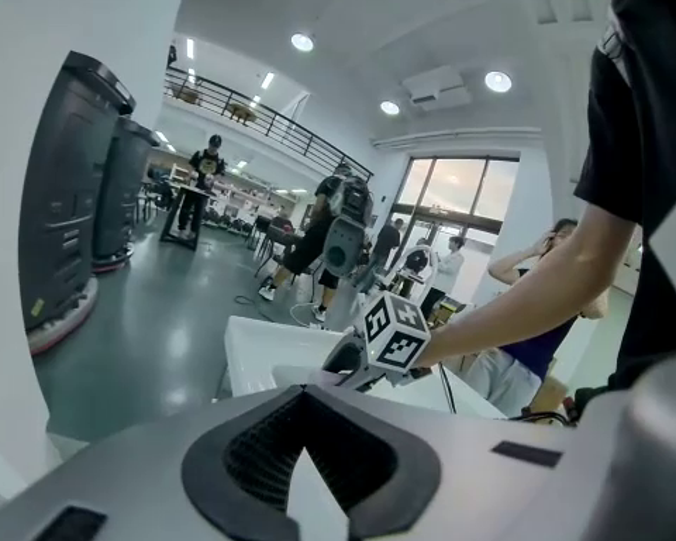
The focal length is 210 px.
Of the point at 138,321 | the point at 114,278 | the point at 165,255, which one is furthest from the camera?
the point at 165,255

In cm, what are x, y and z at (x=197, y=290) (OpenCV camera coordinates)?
(-109.2, 15.6, 143.3)

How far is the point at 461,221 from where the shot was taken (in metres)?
5.021

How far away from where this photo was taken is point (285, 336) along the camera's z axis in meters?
0.433

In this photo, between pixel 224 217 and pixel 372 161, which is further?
pixel 372 161

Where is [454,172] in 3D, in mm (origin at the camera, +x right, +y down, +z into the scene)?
(3225, -2646, 5389)

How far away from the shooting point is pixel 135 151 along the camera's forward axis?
903 mm

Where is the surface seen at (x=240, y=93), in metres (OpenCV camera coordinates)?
(-2.349, -4.742, 4.312)

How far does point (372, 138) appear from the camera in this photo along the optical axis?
6.661 m

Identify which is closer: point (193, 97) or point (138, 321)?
point (138, 321)

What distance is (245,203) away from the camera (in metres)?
5.290

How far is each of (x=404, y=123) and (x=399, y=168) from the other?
1.425 meters

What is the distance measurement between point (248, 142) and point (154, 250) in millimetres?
4460

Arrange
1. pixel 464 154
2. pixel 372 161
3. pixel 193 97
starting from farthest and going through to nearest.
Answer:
pixel 372 161
pixel 464 154
pixel 193 97

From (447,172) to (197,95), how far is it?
6890 millimetres

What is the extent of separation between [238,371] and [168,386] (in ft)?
2.253

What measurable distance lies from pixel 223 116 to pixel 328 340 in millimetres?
6140

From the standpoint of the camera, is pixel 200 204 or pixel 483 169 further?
pixel 483 169

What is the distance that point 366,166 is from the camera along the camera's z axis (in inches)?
273.50

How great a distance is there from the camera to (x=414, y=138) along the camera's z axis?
5.553 m

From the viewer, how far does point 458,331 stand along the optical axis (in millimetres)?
301

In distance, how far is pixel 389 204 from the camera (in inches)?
257.21

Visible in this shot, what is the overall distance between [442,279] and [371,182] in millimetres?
4811
